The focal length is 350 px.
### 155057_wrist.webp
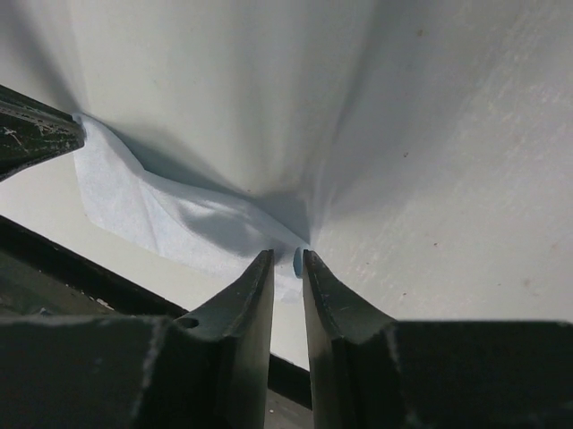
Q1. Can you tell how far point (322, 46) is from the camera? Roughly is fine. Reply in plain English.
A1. Point (322, 46) has a depth from the camera of 12 cm.

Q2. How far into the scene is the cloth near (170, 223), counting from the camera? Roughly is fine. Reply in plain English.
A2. From the viewpoint of this photo, the cloth near (170, 223) is 19 cm away.

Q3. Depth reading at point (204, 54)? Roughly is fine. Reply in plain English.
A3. The camera is separated from point (204, 54) by 13 cm.

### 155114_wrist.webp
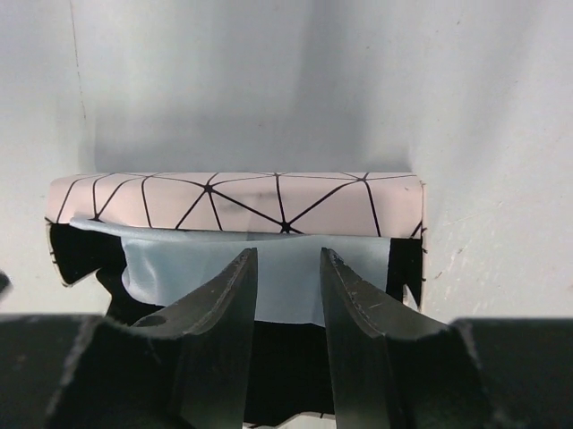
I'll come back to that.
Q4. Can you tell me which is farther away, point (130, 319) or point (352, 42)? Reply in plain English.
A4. Between point (130, 319) and point (352, 42), the greater distance from the camera belongs to point (130, 319).

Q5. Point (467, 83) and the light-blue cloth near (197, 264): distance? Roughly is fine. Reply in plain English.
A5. The segment joining point (467, 83) and the light-blue cloth near (197, 264) has a length of 14 cm.

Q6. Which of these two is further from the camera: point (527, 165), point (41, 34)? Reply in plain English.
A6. Of point (527, 165) and point (41, 34), the more remote from the camera is point (41, 34).

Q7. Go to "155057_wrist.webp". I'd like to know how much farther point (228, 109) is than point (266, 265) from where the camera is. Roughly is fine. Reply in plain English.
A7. Seen from the camera, point (228, 109) lies further off than point (266, 265) by about 2 cm.

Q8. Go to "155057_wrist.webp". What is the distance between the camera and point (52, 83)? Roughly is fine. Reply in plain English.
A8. Point (52, 83) appears at a camera distance of 16 cm.

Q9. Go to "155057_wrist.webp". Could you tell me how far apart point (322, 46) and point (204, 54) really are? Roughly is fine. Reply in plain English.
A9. Point (322, 46) and point (204, 54) are 5 cm apart.

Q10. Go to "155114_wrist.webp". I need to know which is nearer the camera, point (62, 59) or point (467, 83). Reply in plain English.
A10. Checking point (62, 59) against point (467, 83), the one with less depth is point (467, 83).

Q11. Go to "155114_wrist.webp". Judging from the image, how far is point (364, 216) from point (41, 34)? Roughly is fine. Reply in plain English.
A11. Measured point to point, point (364, 216) and point (41, 34) are 18 cm apart.

